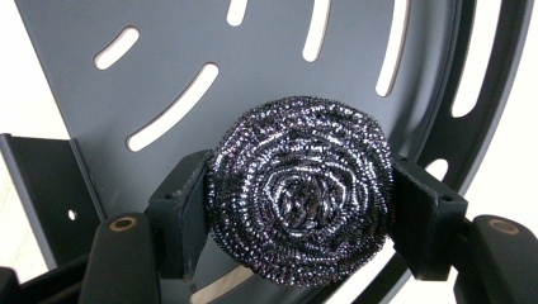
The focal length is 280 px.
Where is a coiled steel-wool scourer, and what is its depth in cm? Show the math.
Pixel: (300, 176)
Edge pixels: (299, 96), (299, 285)
Size in the image = 285 - 96 = 189 px
Real size ≈ 5.6 cm
Distance from the camera = focal length * real size / size in the image = 280 * 5.6 / 189 = 8.3 cm
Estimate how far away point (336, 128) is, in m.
0.08
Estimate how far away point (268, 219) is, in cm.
7.9
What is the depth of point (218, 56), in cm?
13.2
